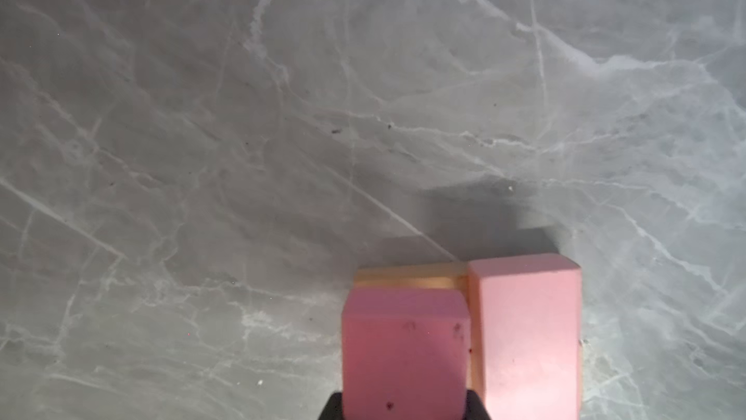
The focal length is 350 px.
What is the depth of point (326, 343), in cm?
13.2
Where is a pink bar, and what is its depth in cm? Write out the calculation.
Pixel: (403, 327)
Endpoints: (343, 409), (464, 409)
Span in pixels = 464 - 343 = 121 px
Real span ~ 2.7 cm
Depth = focal length * real span / span in pixels = 350 * 2.7 / 121 = 7.8 cm
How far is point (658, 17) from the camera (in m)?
0.116
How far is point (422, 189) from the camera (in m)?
0.123
